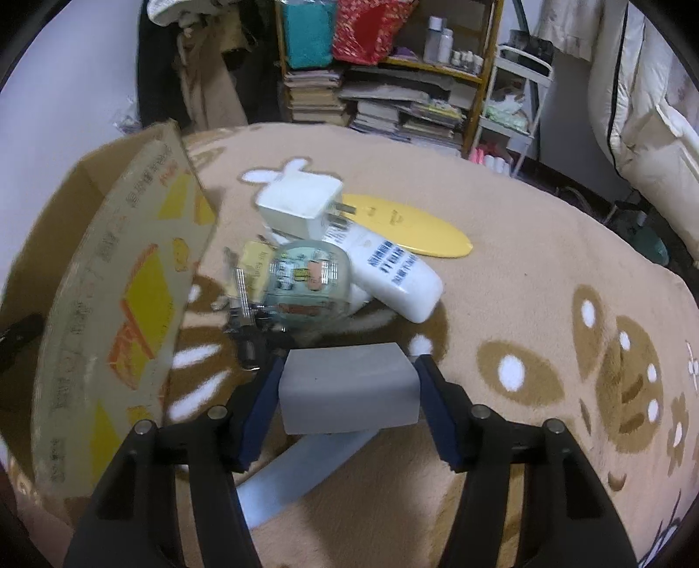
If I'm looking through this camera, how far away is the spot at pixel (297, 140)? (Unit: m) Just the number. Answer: 0.324
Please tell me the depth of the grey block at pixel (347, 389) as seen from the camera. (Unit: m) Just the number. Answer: 0.105
